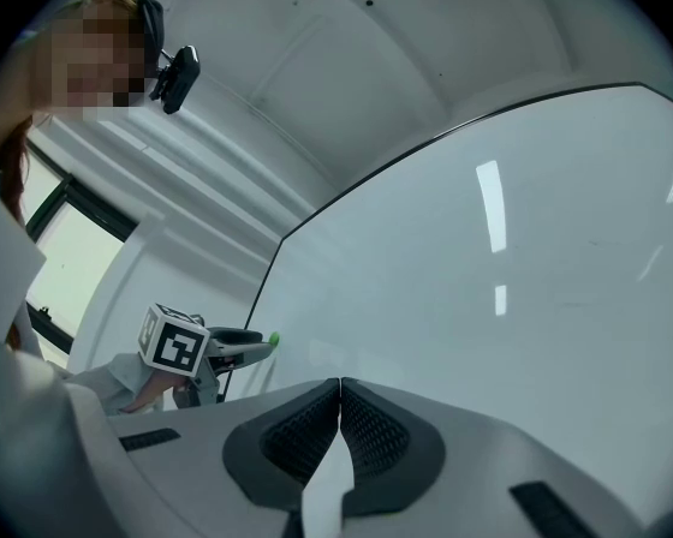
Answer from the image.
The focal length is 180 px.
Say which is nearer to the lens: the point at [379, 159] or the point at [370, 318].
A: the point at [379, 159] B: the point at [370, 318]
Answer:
B: the point at [370, 318]
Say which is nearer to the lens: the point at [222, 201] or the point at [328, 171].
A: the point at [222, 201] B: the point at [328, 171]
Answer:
A: the point at [222, 201]
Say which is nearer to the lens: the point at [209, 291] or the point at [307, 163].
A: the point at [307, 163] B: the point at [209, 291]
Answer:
B: the point at [209, 291]
